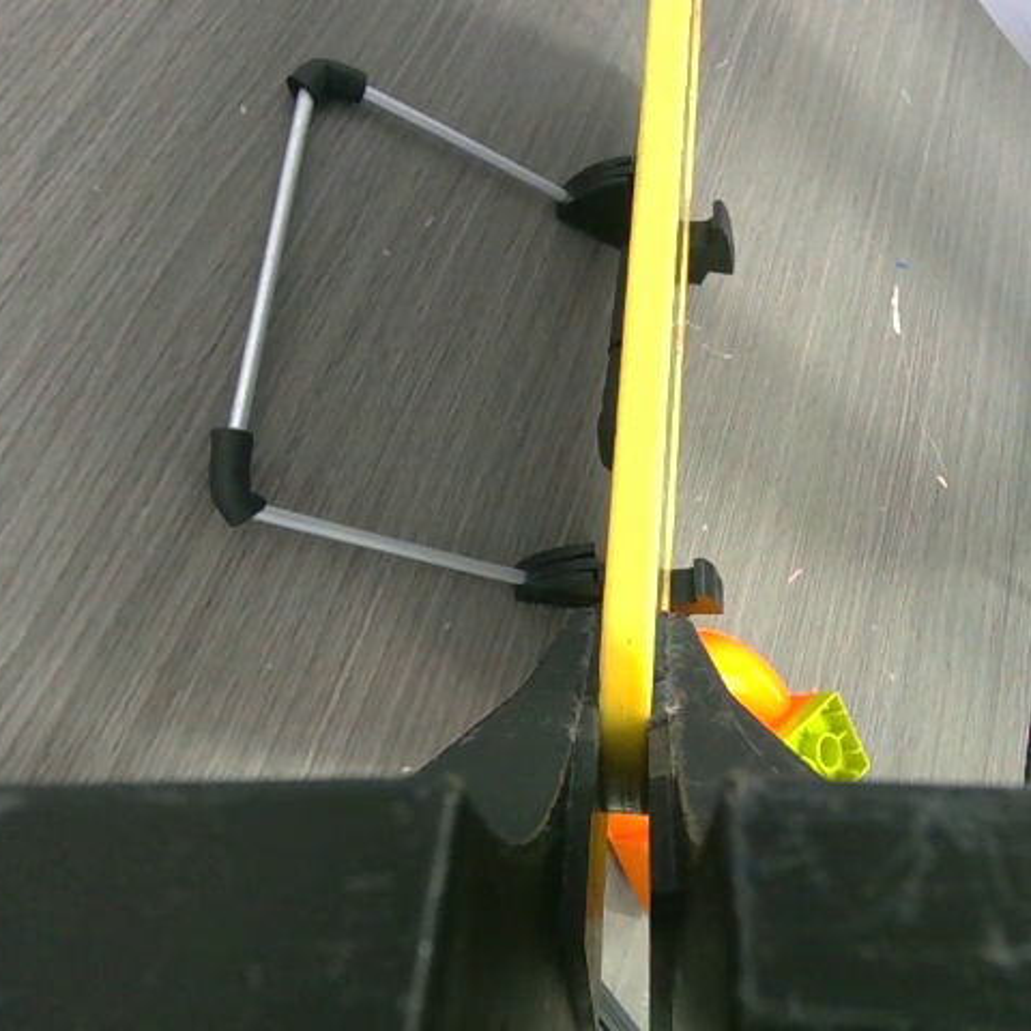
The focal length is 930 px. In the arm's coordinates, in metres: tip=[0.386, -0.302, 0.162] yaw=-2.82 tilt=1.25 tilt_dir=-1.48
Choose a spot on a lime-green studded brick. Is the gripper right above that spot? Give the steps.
Lime-green studded brick: at (817, 731)
Spot straight below the gripper: (336, 709)
Error right in the image ≈ 0.161 m
Error up in the image ≈ 0.000 m
Image right, in the arm's axes = (cos(yaw), sin(yaw)) = (cos(-2.82), sin(-2.82)) = (-0.949, -0.316)
Image up, in the arm's axes = (-sin(yaw), cos(yaw)) = (0.316, -0.949)
Move = error right · image right + error up · image up = 0.161 · (-0.949, -0.316) + 0.000 · (0.316, -0.949) = (-0.153, -0.051) m
Target = tip + move = (0.386, -0.302) + (-0.153, -0.051) = (0.233, -0.353) m
Distance to move = √((-0.153)² + (-0.051)²) = 0.161 m
Lined up (within 0.02 m)? 0.161 ≥ 0.02, so no
